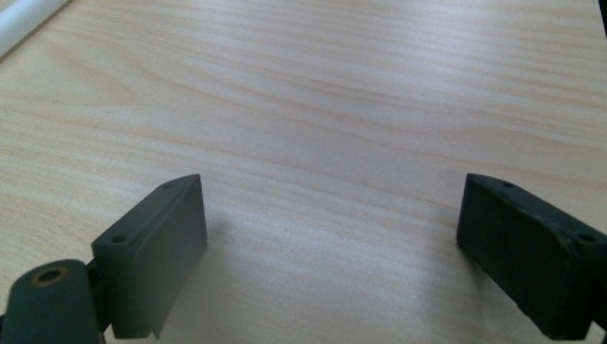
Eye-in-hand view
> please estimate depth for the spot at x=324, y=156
The depth is 11.8cm.
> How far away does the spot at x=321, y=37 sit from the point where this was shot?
Maybe 14.9cm.
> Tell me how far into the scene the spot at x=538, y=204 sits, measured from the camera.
It's roughly 6.9cm from the lens.
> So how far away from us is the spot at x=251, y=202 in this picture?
It's roughly 10.9cm from the lens.
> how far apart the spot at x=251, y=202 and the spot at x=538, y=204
8.2cm
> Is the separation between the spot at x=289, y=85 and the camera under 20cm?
Yes.
